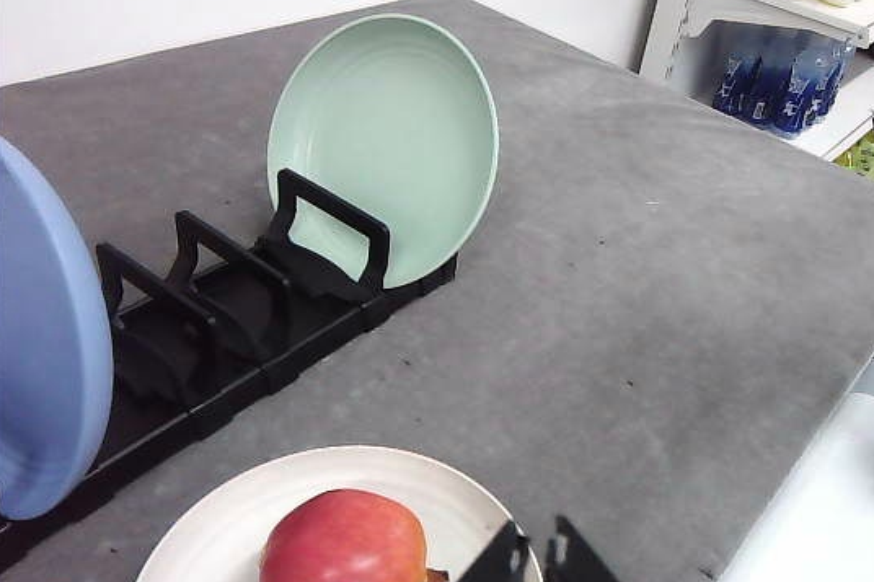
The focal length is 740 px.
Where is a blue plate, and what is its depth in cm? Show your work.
Position in the image: (52, 349)
Edge pixels: (52, 189), (52, 506)
Size in pixels = 506 - 189 = 317 px
Real size ≈ 15.2 cm
Distance = focal length * real size / size in pixels = 740 * 15.2 / 317 = 35.5 cm
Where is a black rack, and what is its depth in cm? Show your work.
Position in the image: (168, 390)
Edge pixels: (117, 248), (229, 421)
Size in pixels = sqrt((229 - 117)^2 + (421 - 248)^2) = 206 px
Real size ≈ 12.2 cm
Distance = focal length * real size / size in pixels = 740 * 12.2 / 206 = 43.8 cm
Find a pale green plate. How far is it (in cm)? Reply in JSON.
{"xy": [387, 116], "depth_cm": 58.6}
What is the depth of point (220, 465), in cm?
44.8
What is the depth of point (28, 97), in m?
0.716
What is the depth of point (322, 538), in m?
0.322
